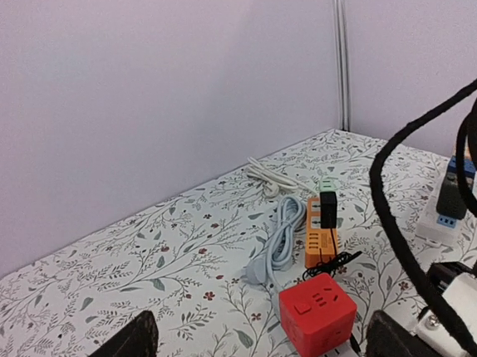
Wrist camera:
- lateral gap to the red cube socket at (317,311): 0.052 m right
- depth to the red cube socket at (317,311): 0.242 m
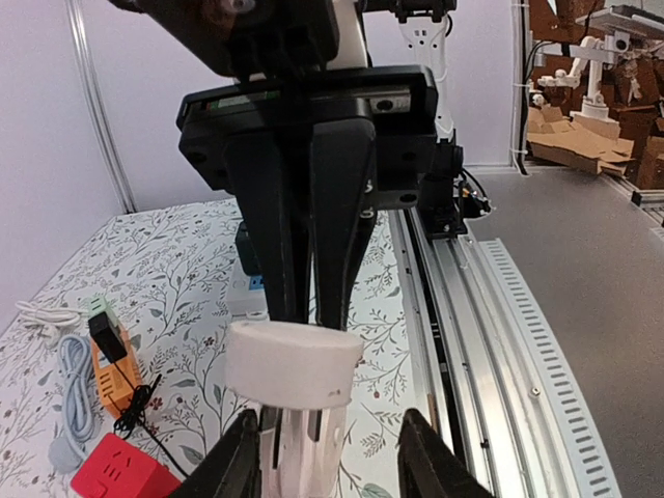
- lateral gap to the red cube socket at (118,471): 0.148 m left
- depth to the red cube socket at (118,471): 0.183 m
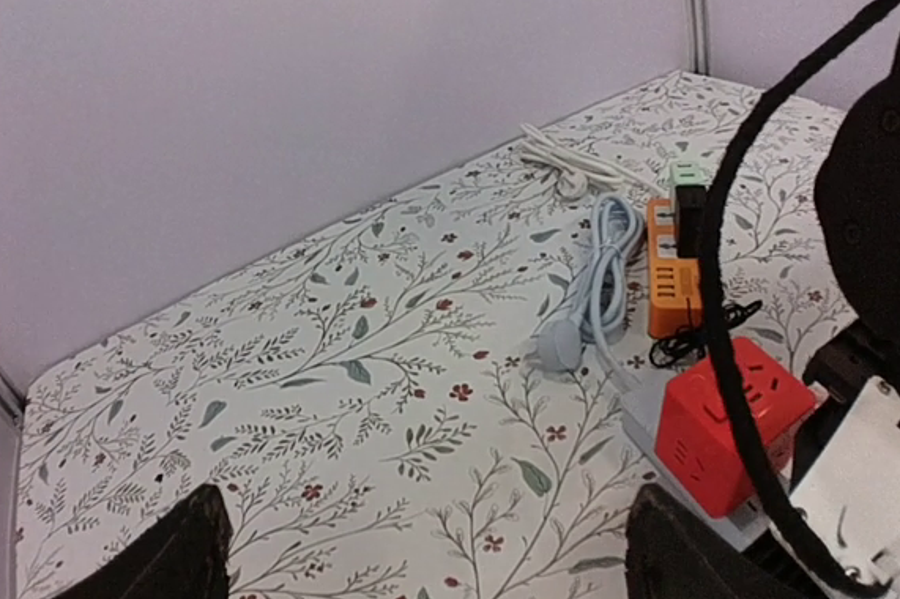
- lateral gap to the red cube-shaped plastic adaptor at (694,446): 0.126 m right
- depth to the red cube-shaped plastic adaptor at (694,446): 0.221 m
